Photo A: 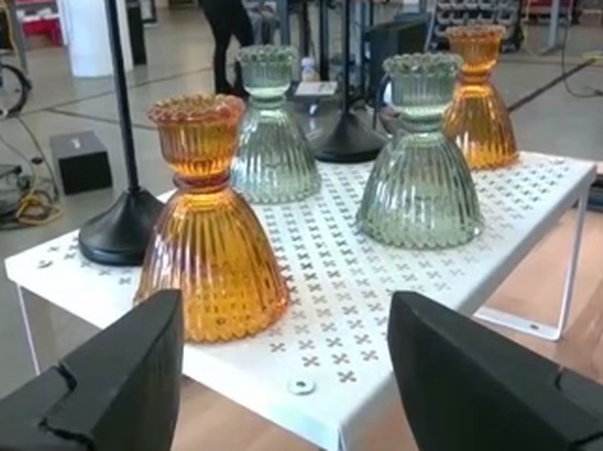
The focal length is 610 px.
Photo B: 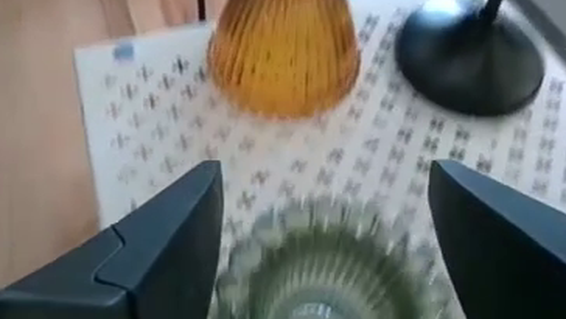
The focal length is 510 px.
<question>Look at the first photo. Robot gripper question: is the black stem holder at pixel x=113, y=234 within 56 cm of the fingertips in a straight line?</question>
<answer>Yes</answer>
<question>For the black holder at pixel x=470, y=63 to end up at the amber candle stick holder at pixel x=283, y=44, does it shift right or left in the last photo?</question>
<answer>left</answer>
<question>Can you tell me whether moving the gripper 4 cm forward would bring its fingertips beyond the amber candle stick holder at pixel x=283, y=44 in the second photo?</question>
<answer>No</answer>
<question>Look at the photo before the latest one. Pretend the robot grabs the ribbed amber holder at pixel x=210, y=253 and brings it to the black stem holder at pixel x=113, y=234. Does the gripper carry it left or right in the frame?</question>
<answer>left</answer>
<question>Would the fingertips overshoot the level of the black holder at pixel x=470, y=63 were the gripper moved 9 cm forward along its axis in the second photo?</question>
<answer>No</answer>
